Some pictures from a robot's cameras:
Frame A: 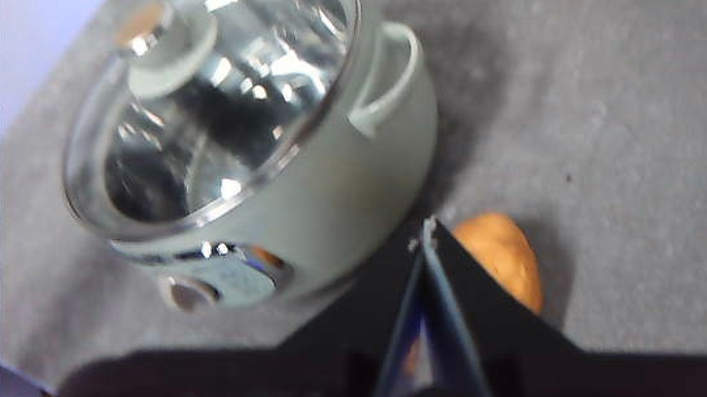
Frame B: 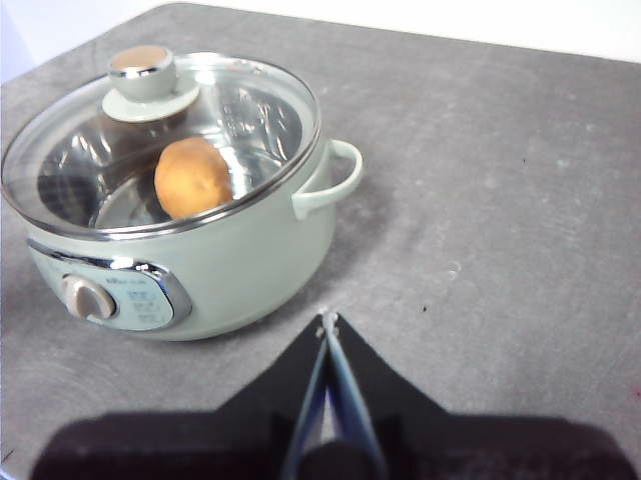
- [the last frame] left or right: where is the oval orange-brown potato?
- Left.
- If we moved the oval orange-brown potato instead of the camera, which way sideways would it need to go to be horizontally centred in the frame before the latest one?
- Left.
